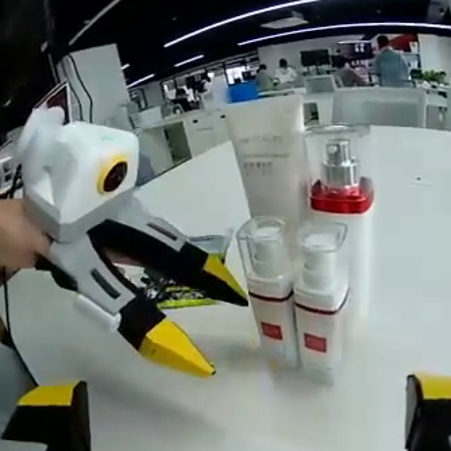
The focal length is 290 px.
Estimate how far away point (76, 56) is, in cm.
299.3
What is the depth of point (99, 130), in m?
0.149
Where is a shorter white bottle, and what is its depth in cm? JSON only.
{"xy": [322, 289], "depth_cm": 14.3}
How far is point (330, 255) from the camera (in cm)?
13.4
